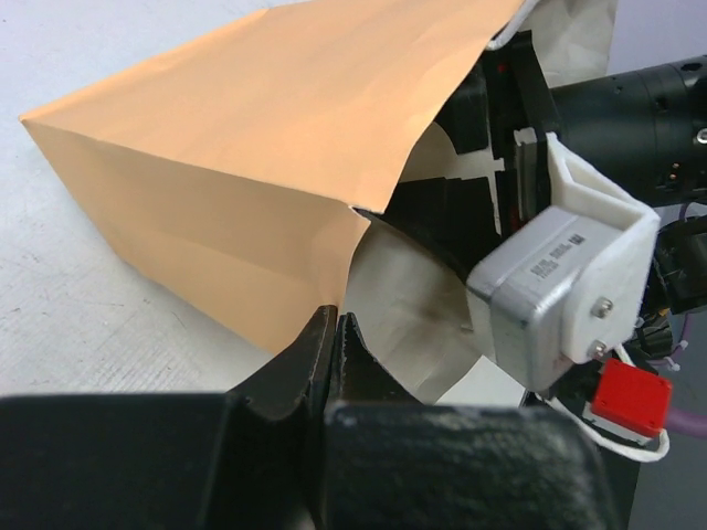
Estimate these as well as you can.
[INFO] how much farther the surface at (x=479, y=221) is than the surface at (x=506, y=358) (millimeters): 97
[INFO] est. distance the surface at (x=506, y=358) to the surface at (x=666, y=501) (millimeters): 455
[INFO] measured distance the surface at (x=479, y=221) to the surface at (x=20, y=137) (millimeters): 349
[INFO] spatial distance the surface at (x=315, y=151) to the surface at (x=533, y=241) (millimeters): 67
